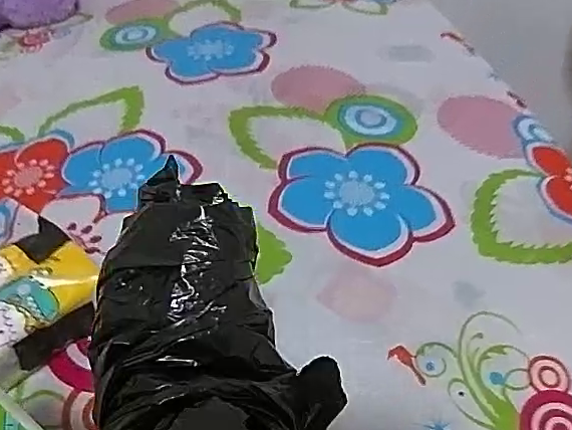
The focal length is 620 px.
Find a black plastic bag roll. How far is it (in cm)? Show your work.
Location: (192, 376)
Endpoints: (97, 422), (342, 391)
Span in pixels = sqrt((342 - 97)^2 + (422 - 391)^2) = 247 px
Actual span: about 5.2 cm
Depth = focal length * actual span / span in pixels = 620 * 5.2 / 247 = 13.1 cm
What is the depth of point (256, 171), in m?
0.284
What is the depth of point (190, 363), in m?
0.124
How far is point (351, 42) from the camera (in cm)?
37.2
